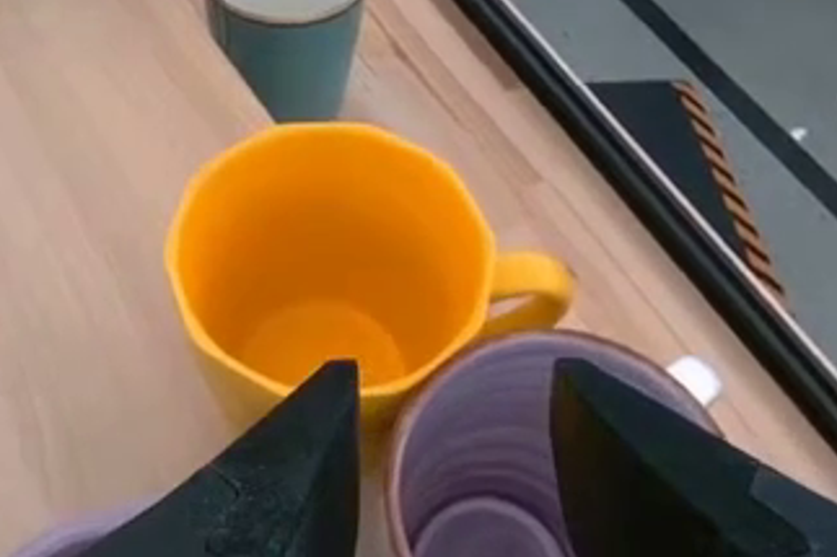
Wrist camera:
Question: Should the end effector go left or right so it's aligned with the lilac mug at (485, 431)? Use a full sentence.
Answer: To bring the tool in line with the lilac mug at (485, 431), nudge it right.

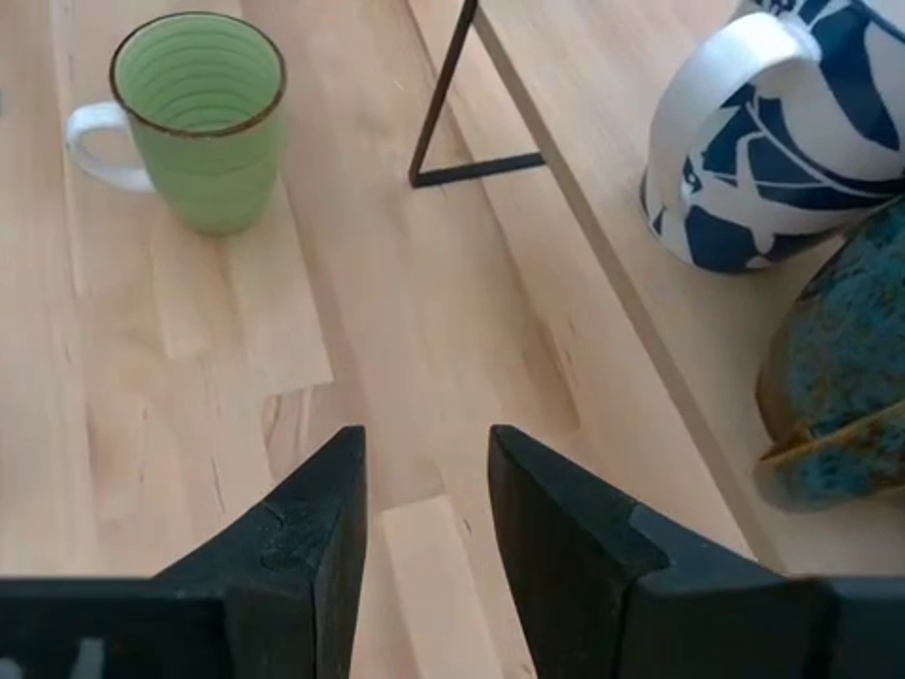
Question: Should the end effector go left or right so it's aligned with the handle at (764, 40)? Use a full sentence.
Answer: To bring the tool in line with the handle at (764, 40), nudge it right.

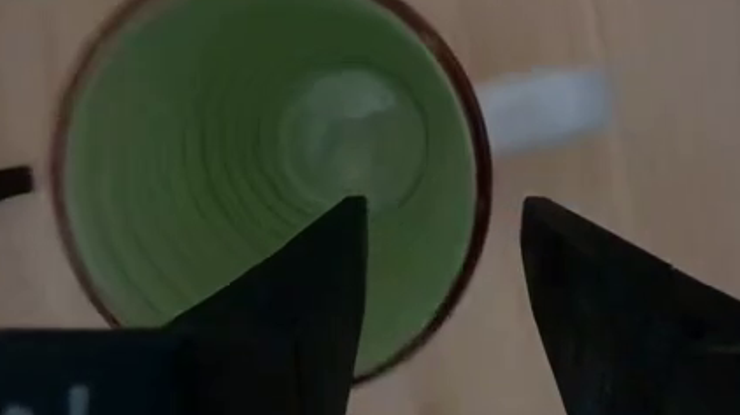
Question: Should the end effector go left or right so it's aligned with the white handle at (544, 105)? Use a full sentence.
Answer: To bring the tool in line with the white handle at (544, 105), nudge it right.

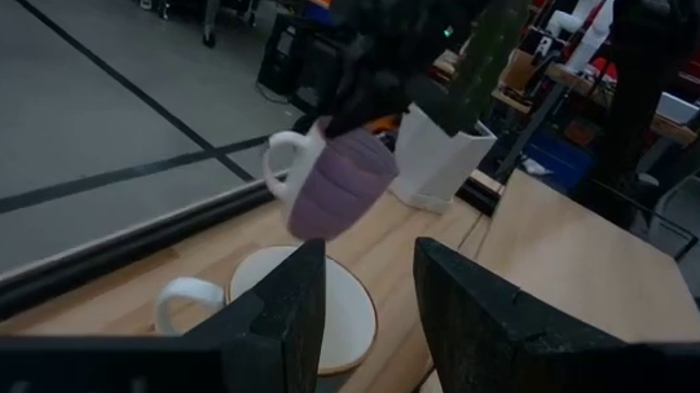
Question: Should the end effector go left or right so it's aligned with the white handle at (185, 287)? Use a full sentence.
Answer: To bring the tool in line with the white handle at (185, 287), nudge it left.

